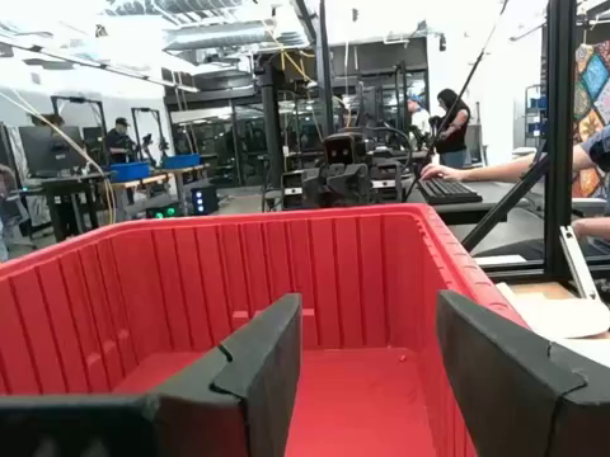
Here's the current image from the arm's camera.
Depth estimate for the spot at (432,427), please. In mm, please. 393 millimetres
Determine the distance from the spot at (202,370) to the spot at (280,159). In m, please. 1.306 metres
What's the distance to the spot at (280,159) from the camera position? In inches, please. 53.0 inches
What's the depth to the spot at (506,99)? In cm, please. 540.4 centimetres
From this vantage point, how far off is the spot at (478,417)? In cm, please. 7.9 centimetres
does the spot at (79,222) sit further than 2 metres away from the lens yes
